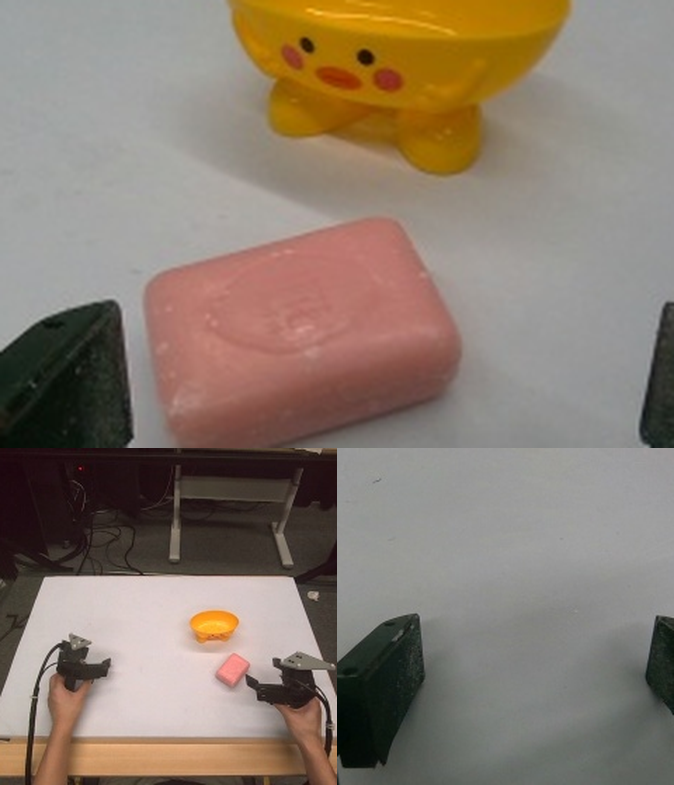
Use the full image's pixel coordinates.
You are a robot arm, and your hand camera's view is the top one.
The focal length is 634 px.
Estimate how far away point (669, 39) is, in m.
0.286
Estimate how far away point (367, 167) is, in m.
0.240
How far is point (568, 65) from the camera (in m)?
0.277
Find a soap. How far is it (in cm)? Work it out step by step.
Location: (300, 338)
Opposite edges: (158, 379), (438, 292)
Span in pixels = √((438 − 158)² + (379 − 292)²) = 293 px
Actual span ≈ 7.4 cm
Distance = focal length × actual span / span in pixels = 634 × 7.4 / 293 = 16.0 cm
